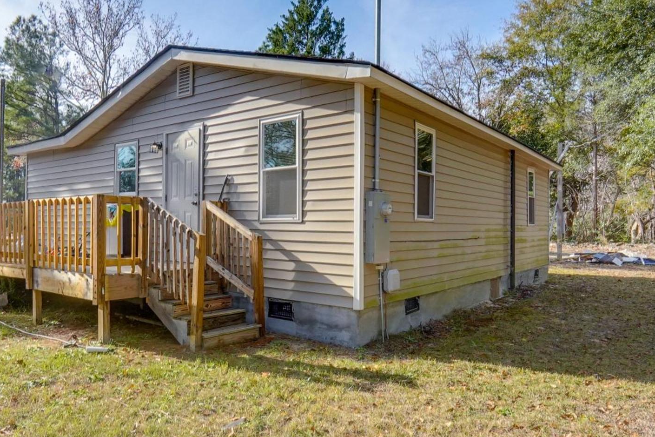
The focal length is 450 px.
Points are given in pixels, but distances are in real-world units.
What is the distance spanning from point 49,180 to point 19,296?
3.48 metres

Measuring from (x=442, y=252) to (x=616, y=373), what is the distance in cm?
290

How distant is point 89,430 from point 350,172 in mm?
3771

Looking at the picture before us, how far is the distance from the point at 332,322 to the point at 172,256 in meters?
2.18

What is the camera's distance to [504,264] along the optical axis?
10.0 m

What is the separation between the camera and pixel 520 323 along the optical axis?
730 centimetres

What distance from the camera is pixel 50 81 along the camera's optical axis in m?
22.6

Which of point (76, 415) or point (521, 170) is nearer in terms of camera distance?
point (76, 415)

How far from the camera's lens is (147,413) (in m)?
3.35

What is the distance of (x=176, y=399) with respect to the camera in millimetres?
3626

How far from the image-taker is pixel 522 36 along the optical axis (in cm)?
2645

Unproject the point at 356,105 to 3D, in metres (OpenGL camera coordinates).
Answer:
(0.34, 1.36, -5.43)

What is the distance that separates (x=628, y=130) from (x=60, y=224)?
77.9 ft

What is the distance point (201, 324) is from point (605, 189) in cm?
2731

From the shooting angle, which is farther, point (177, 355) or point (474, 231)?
point (474, 231)

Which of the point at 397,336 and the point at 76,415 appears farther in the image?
the point at 397,336

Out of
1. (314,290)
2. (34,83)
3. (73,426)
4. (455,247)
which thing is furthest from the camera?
(34,83)

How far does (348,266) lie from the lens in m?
5.43

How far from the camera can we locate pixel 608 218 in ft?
85.7

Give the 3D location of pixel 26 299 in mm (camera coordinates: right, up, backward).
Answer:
(-5102, -1360, -7104)

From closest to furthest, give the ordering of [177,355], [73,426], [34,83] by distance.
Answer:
[73,426] → [177,355] → [34,83]

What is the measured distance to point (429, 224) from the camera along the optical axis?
7.02 meters

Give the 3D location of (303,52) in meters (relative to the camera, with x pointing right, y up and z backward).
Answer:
(-1.20, 7.83, -21.08)
